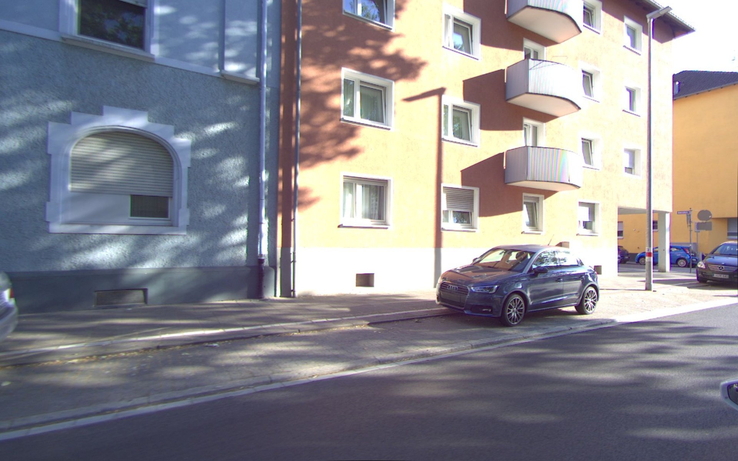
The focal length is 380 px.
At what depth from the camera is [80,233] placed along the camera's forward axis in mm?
7170

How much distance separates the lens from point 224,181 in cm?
849

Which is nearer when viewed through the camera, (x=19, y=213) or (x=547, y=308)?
(x=19, y=213)

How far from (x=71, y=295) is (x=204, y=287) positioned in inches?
89.7

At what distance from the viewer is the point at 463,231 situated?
12044mm

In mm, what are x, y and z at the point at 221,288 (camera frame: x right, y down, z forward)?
(-3318, 1171, 8344)

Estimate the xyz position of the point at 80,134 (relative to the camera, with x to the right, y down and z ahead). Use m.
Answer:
(-5.62, -1.84, 7.31)

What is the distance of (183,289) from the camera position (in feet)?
26.4

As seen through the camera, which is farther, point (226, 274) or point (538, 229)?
point (538, 229)

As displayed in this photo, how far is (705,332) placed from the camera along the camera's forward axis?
6435 mm

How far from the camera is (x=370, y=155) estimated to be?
1031 cm

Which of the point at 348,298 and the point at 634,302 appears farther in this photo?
the point at 634,302

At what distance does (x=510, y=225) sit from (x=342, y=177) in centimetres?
656

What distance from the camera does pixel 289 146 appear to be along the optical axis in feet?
29.8

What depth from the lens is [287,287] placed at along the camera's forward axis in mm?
9140

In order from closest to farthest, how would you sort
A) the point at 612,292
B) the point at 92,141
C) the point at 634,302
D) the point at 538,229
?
1. the point at 92,141
2. the point at 634,302
3. the point at 612,292
4. the point at 538,229

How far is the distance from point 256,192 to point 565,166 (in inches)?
402

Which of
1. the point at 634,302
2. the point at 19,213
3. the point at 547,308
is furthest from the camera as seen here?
the point at 634,302

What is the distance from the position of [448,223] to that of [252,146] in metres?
6.38

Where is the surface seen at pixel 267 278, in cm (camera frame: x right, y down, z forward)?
(-245, 102, 890)

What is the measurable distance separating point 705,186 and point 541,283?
3012cm

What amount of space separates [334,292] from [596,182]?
499 inches

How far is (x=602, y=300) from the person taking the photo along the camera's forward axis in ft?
32.0
